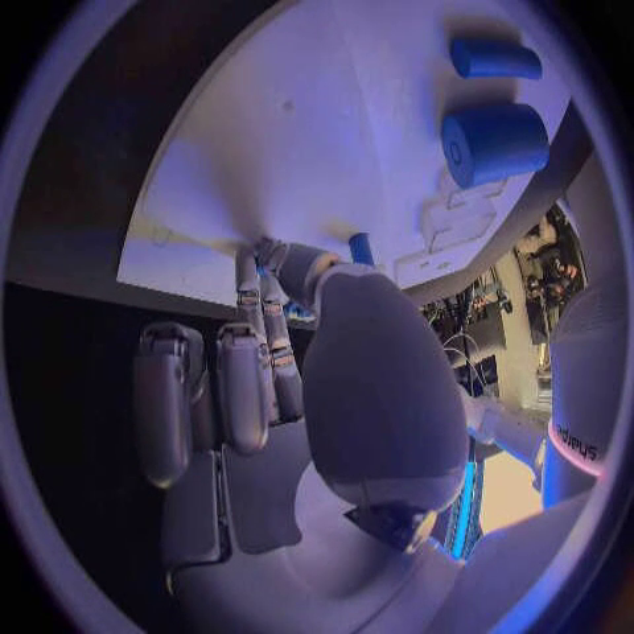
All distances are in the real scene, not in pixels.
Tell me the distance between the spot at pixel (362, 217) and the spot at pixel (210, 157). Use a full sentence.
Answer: The 3D distance between the spot at pixel (362, 217) and the spot at pixel (210, 157) comes to 0.104 meters.
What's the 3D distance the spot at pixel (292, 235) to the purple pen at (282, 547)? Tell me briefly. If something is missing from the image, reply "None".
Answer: None
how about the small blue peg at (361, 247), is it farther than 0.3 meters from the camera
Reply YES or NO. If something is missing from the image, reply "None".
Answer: NO
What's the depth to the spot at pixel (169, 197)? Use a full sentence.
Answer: The estimated depth of the spot at pixel (169, 197) from the camera is 0.069 meters.
